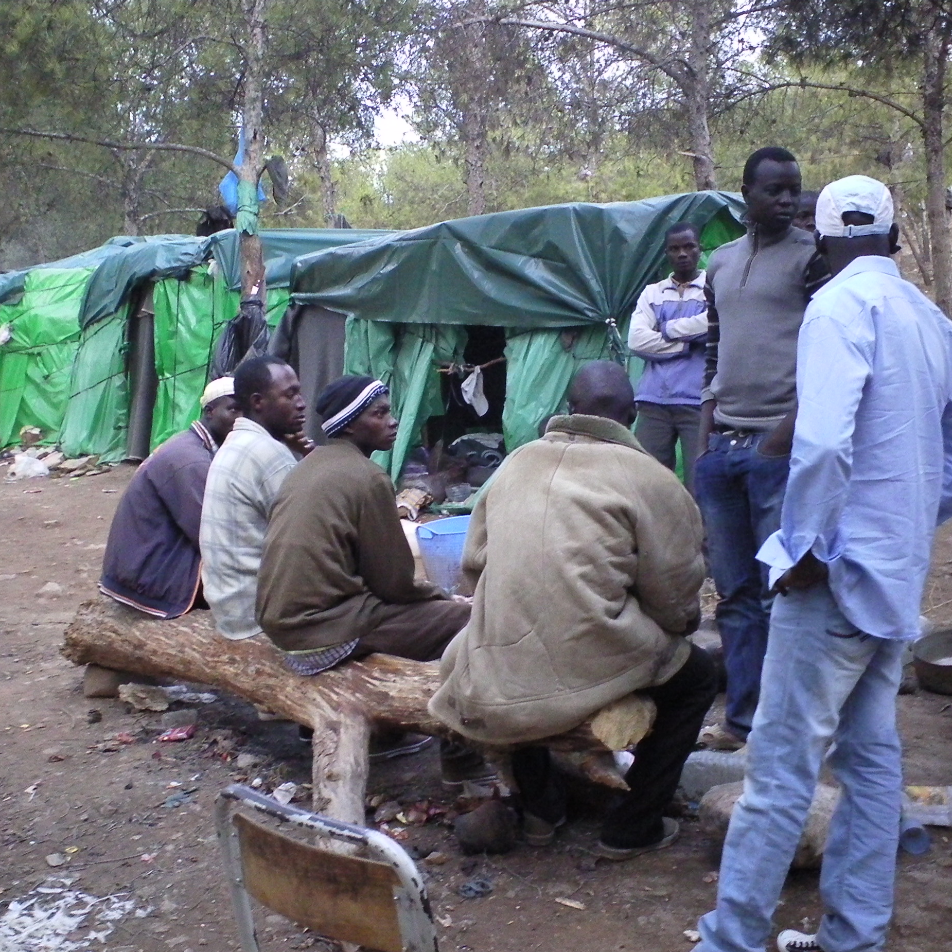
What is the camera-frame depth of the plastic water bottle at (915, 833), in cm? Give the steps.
Opposite edges: (907, 813), (907, 853)
Real span across the line of sight ≈ 12.1 cm
Span in pixels = 853 - 813 = 40 px
Focal length ≈ 1160 px
Distance from the camera = focal length · real span / span in pixels = 1160 · 12.1 / 40 = 350.9 cm
